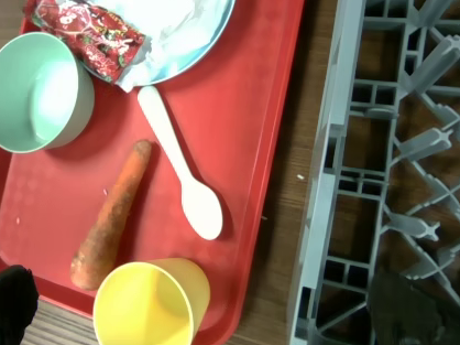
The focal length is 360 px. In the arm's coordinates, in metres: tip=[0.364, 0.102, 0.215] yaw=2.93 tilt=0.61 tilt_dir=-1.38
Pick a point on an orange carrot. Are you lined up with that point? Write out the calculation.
Orange carrot: at (95, 258)
Where the gripper would land if lowered vertically: (270, 226)
Error right in the picture ≈ -0.151 m
Error up in the picture ≈ -0.029 m
Picture right, in the arm's axes = (cos(yaw), sin(yaw)) = (cos(2.93), sin(2.93)) = (-0.978, 0.210)
Picture up, in the arm's axes = (-sin(yaw), cos(yaw)) = (-0.210, -0.978)
Move = error right × picture right + error up × picture up = -0.151 × (-0.978, 0.210) + (-0.029) × (-0.210, -0.978) = (0.154, -0.003) m
Goal = tip + move = (0.364, 0.102) + (0.154, -0.003) = (0.518, 0.099) m
Distance to move = √(0.154² + (-0.003)²) = 0.154 m
Lined up (within 0.02 m)? 0.154 ≥ 0.02, so no
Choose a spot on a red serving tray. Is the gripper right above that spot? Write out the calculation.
Red serving tray: at (43, 197)
Where the gripper would land if lowered vertically: (270, 226)
Error right in the picture ≈ -0.238 m
Error up in the picture ≈ 0.023 m
Picture right, in the arm's axes = (cos(yaw), sin(yaw)) = (cos(2.93), sin(2.93)) = (-0.978, 0.210)
Picture up, in the arm's axes = (-sin(yaw), cos(yaw)) = (-0.210, -0.978)
Move = error right × picture right + error up × picture up = -0.238 × (-0.978, 0.210) + 0.023 × (-0.210, -0.978) = (0.228, -0.072) m
Goal = tip + move = (0.364, 0.102) + (0.228, -0.072) = (0.592, 0.030) m
Distance to move = √(0.228² + (-0.072)²) = 0.239 m
Lined up (within 0.02 m)? 0.239 ≥ 0.02, so no
